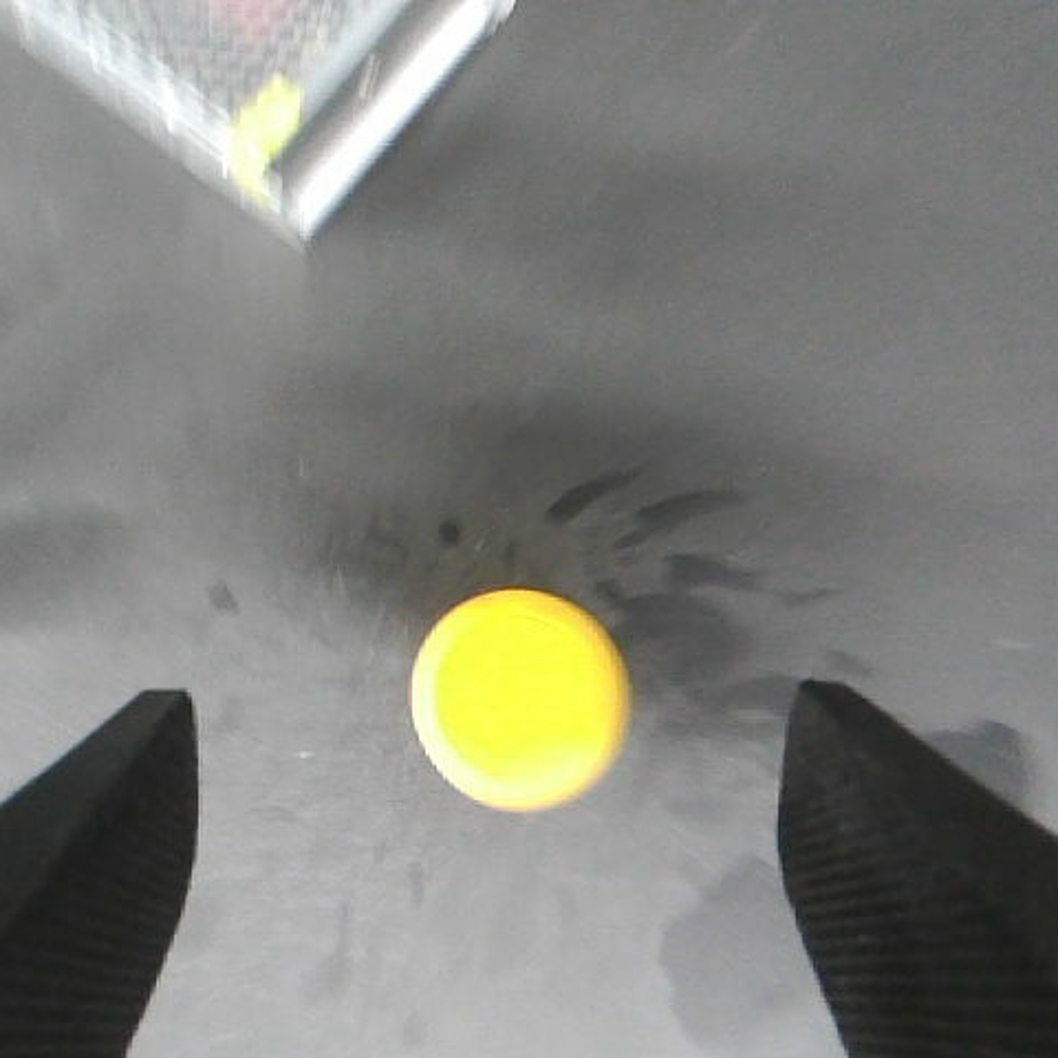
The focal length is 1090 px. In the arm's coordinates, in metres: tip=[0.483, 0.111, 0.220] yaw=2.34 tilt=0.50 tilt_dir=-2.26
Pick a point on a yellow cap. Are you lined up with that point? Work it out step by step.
Yellow cap: at (519, 673)
Spot straight below the gripper: (507, 715)
Error right in the picture ≈ 0.003 m
Error up in the picture ≈ 0.007 m
Picture right, in the arm's axes = (cos(yaw), sin(yaw)) = (cos(2.34), sin(2.34)) = (-0.696, 0.718)
Picture up, in the arm's axes = (-sin(yaw), cos(yaw)) = (-0.718, -0.696)
Move = error right × picture right + error up × picture up = 0.003 × (-0.696, 0.718) + 0.007 × (-0.718, -0.696) = (-0.007, -0.003) m
Goal = tip + move = (0.483, 0.111) + (-0.007, -0.003) = (0.476, 0.108) m
Distance to move = √((-0.007)² + (-0.003)²) = 0.008 m
Lined up (within 0.02 m)? 0.008 < 0.02, so yes
